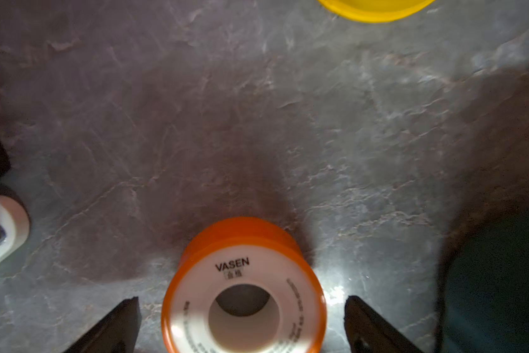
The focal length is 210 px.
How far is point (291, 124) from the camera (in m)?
0.104
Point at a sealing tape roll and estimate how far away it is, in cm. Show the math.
Location: (266, 344)
Edge pixels: (164, 297), (323, 297)
Apparent span = 323 - 164 = 159 px
Physical span: about 6.8 cm
Depth = focal length * physical span / apparent span = 210 * 6.8 / 159 = 9.0 cm
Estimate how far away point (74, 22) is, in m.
0.096
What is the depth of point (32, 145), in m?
0.102
